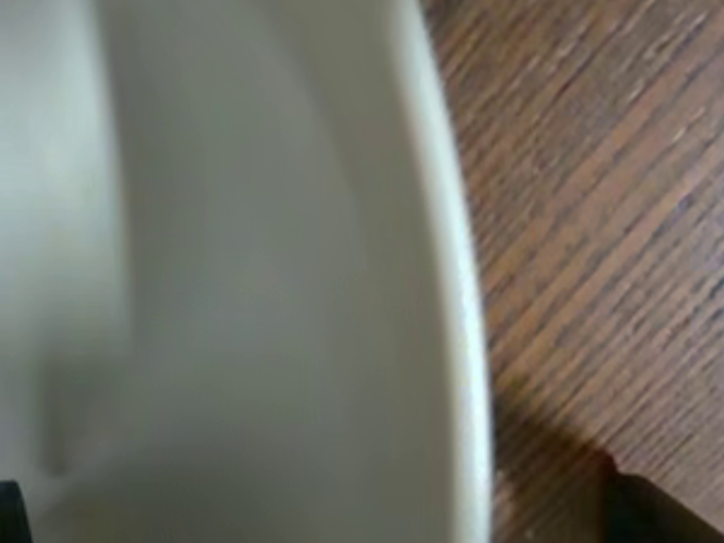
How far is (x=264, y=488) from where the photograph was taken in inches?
3.96

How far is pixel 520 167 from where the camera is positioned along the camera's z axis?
0.092m

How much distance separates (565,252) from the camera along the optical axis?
0.094 m

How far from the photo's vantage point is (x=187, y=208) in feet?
0.305

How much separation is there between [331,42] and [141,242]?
0.033 metres

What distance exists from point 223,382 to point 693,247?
2.29 inches

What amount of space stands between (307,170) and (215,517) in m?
0.047

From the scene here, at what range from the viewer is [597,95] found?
3.54 inches

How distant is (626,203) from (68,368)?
2.80 inches

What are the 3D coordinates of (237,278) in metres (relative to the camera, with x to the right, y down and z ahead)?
(-0.015, 0.001, 0.094)

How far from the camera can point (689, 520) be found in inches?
3.31

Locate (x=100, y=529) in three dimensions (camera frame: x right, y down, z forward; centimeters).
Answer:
(-3.5, 3.5, 10.4)

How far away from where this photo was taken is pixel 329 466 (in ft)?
0.325

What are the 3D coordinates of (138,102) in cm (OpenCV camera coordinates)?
(-2.7, -2.0, 9.0)

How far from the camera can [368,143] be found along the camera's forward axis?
90mm

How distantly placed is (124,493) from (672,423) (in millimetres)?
70

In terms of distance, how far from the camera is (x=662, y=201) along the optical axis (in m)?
0.092

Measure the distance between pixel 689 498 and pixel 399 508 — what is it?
36 mm
